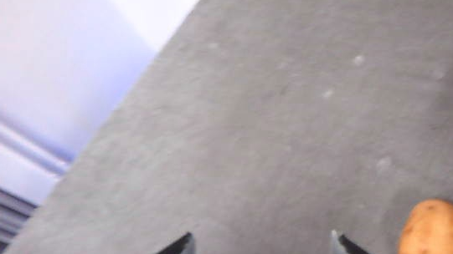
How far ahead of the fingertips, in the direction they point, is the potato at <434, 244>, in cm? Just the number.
18.5
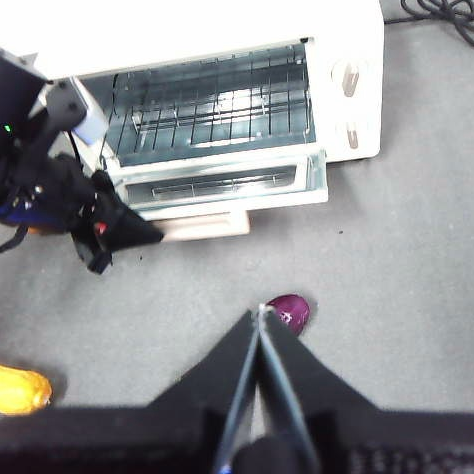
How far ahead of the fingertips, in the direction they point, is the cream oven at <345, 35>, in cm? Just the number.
34.1
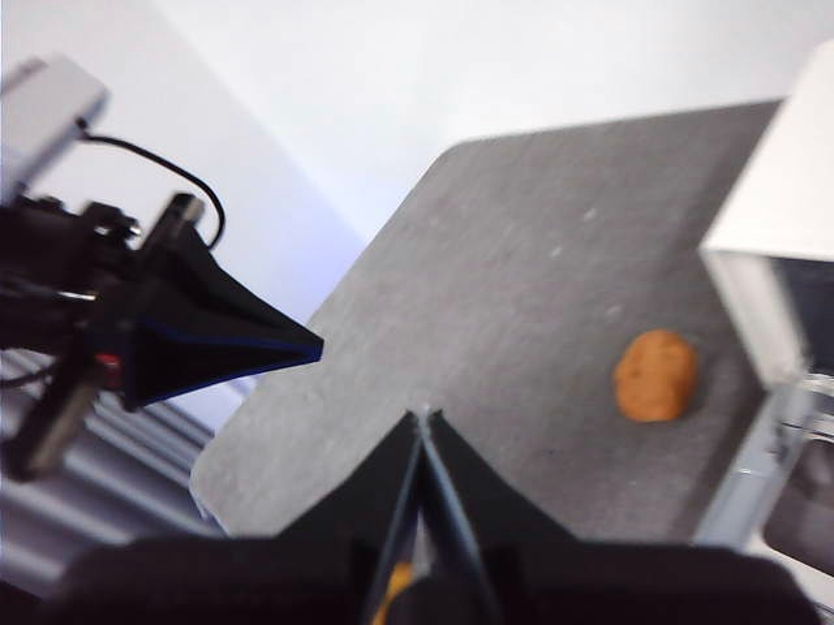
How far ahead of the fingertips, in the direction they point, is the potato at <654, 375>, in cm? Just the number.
33.3
